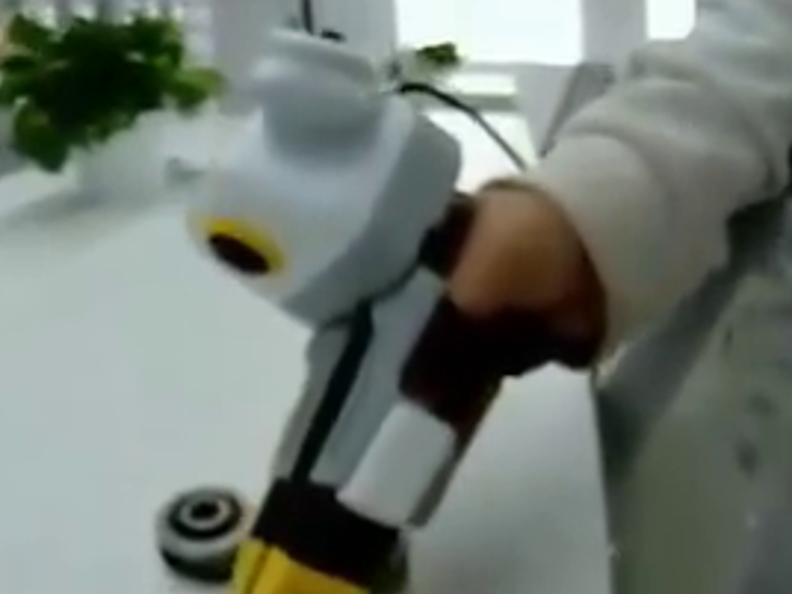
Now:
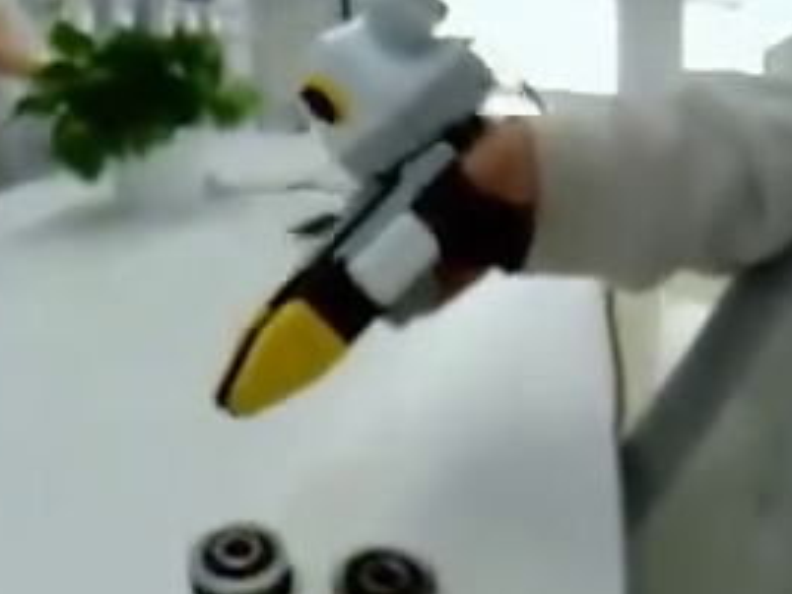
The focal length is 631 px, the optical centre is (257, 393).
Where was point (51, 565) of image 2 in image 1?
[23, 543]
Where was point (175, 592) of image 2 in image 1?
[143, 559]
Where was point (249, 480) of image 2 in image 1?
[215, 443]
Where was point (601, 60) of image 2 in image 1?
[564, 31]
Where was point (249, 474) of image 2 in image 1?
[216, 437]
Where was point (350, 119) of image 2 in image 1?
moved
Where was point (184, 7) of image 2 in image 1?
out of view
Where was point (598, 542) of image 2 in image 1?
[576, 491]
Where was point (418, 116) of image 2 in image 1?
moved
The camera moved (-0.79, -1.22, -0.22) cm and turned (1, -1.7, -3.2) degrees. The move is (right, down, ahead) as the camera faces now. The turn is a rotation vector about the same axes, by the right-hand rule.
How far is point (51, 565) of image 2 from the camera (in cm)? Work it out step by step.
Match in image 1: (23, 543)
Lens distortion: too large to triangulate
Estimated depth ≈ 27.8 cm
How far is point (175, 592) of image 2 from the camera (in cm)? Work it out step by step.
Match in image 1: (143, 559)
Lens distortion: too large to triangulate
Estimated depth ≈ 26.2 cm
